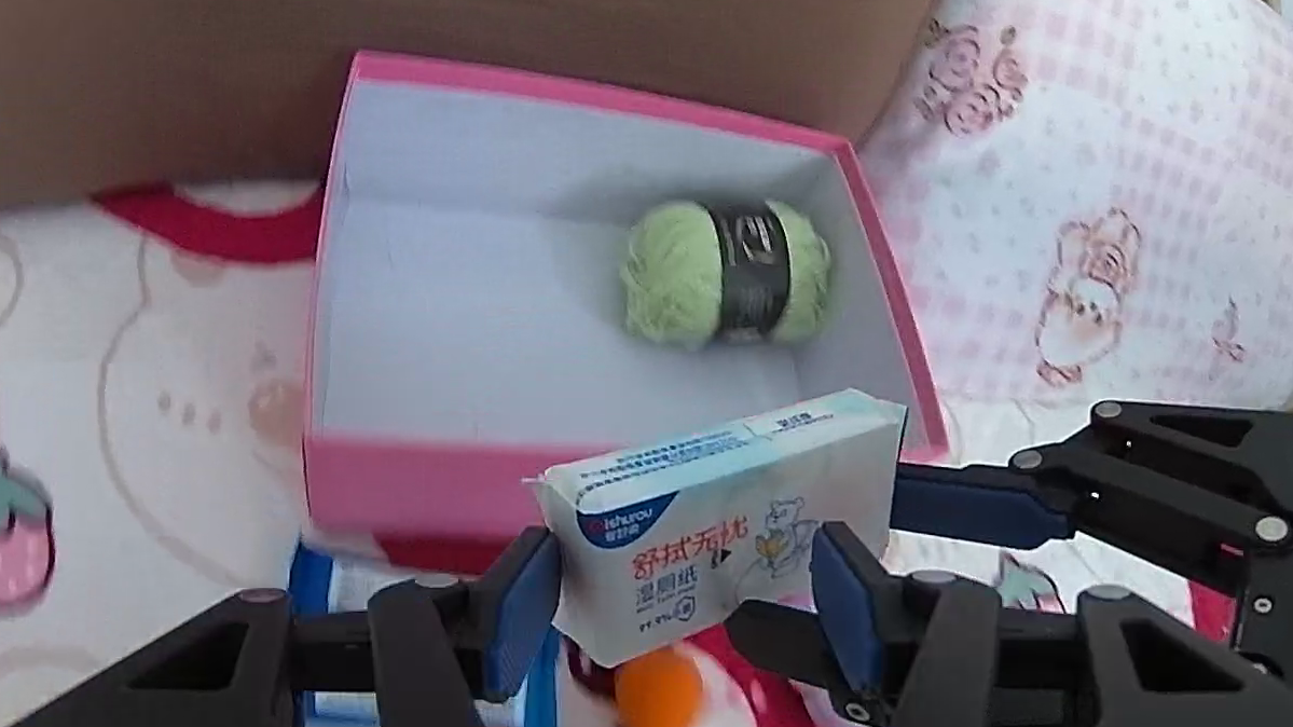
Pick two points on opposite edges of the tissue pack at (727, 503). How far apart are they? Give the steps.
Real size ≈ 3.5 cm
Endpoints: (708, 430), (753, 598)
Size in the image = sqrt((753 - 708)^2 + (598 - 430)^2) = 174 px
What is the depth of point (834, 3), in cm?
41.4
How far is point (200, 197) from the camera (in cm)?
39.0
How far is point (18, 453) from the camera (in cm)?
28.2
